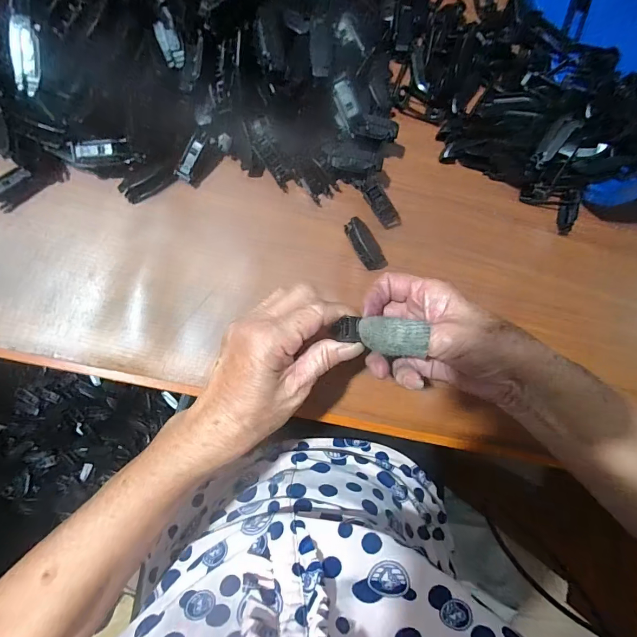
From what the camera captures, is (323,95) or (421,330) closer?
(421,330)

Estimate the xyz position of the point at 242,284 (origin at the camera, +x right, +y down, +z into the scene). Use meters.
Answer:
(-0.070, -0.032, 0.344)

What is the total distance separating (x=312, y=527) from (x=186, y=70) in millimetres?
381

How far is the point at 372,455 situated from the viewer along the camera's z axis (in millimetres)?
431

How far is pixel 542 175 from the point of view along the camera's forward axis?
1.210ft

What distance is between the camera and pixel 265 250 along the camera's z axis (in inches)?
13.82

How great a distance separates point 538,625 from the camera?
601 millimetres

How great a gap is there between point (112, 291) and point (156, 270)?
41 millimetres

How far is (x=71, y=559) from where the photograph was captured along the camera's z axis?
22.6 centimetres

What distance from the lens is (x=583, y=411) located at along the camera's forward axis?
0.23 metres

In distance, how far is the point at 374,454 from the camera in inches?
17.03

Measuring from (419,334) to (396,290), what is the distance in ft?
0.16

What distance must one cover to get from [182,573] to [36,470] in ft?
2.21

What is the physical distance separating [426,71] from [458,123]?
0.06 metres

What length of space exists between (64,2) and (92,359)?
0.899 feet

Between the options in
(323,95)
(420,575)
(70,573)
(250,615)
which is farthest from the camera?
(323,95)

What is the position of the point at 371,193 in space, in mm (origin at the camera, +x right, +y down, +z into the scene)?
(49, -116, 345)

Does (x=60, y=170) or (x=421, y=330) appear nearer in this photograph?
(x=421, y=330)

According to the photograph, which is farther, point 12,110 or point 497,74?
point 497,74

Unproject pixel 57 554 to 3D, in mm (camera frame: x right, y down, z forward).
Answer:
(-160, 145, 229)

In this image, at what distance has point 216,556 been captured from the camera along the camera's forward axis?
0.30 m

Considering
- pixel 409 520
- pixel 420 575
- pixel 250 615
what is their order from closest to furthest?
pixel 250 615
pixel 420 575
pixel 409 520

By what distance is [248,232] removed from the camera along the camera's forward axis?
352mm
